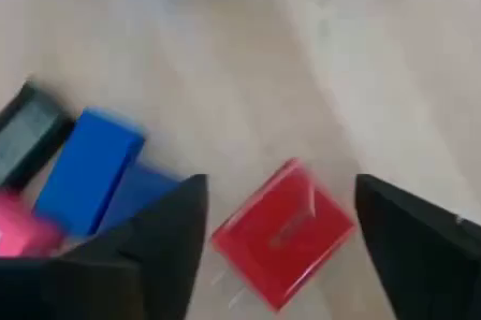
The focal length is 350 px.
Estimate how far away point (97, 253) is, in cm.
6.0
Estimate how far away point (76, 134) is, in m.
0.185
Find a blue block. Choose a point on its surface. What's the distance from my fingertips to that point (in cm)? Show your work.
Where the fingertips would meet: at (281, 187), depth ≈ 10.9 cm
Blue block: at (103, 146), depth ≈ 18.2 cm
Forward = object depth − fingertip depth = 18.2 − 10.9 = 7.3 cm
Right of the fingertips ≈ -8.6 cm
Down from the fingertips ≈ -0.9 cm
Straight-line distance = √(forward² + right² + down²) = √(7.3² + (-8.6)² + (-0.9)²) = 11.3 cm
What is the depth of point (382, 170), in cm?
18.5
